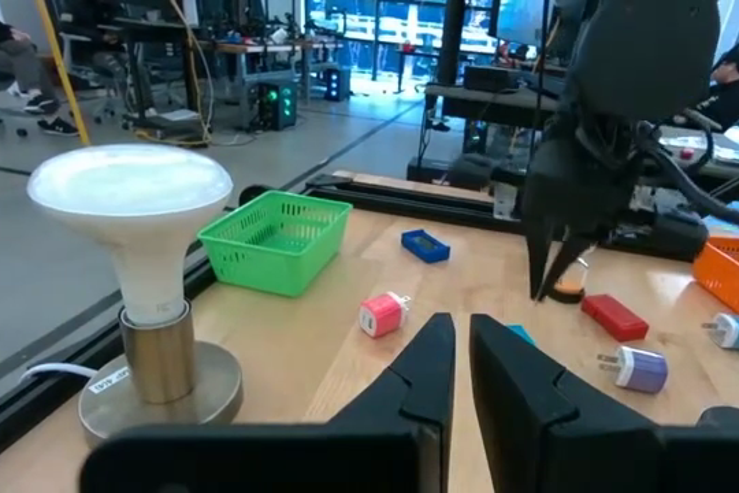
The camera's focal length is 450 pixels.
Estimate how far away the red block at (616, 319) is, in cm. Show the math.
Physical span ≈ 6.8 cm
Edge pixels: (586, 296), (641, 338)
Span in the image = √((641 - 586)² + (338 - 296)²) = 69 px
Distance from the camera = focal length · physical span / span in the image = 450 · 6.8 / 69 = 44.3 cm
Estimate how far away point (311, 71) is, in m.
4.516
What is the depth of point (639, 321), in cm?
44.0
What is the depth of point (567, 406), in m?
0.063
